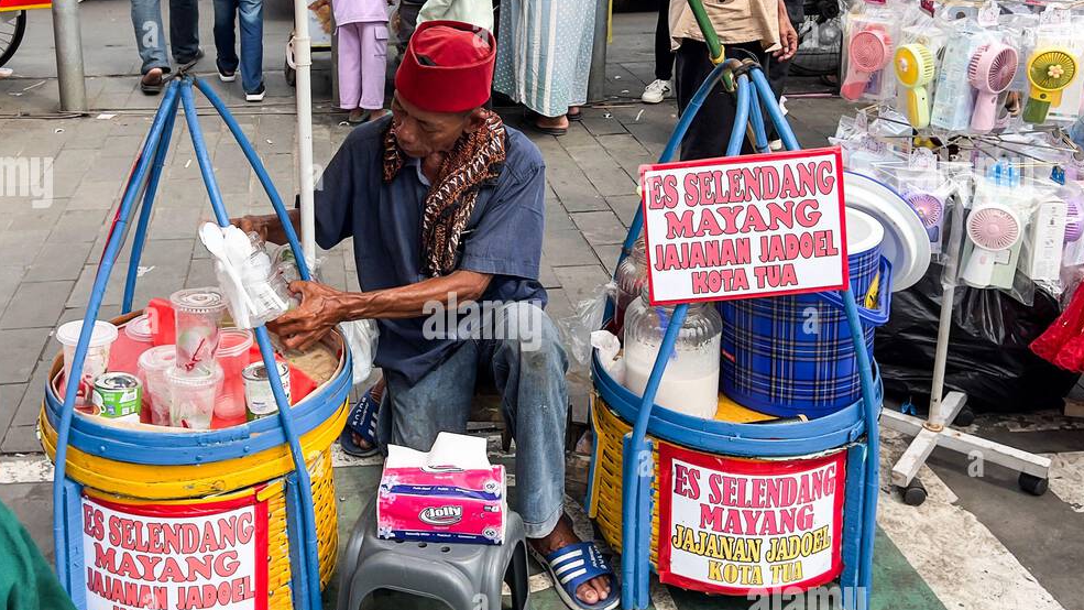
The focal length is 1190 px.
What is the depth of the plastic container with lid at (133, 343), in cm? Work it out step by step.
Edges: (144, 313), (122, 372)
Physical size ≈ 15.3 cm
Apparent size = √((144 − 122)² + (372 − 313)²) = 63 px
Depth = focal length × physical size ÷ apparent size = 1190 × 15.3 ÷ 63 = 289.0 cm
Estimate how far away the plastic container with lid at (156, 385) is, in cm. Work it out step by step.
Edges: (159, 345), (155, 424)
Physical size ≈ 17.8 cm
Apparent size = √((159 − 155)² + (424 − 345)²) = 79 px
Depth = focal length × physical size ÷ apparent size = 1190 × 17.8 ÷ 79 = 268.1 cm
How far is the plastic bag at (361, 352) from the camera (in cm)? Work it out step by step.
Edges: (352, 321), (366, 381)
Physical size ≈ 17.0 cm
Apparent size = √((366 − 352)² + (381 − 321)²) = 62 px
Depth = focal length × physical size ÷ apparent size = 1190 × 17.0 ÷ 62 = 326.3 cm
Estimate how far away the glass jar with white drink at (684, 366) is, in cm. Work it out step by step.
Edges: (697, 303), (697, 417)
Physical size ≈ 27.5 cm
Apparent size = 417 − 303 = 114 px
Depth = focal length × physical size ÷ apparent size = 1190 × 27.5 ÷ 114 = 287.1 cm
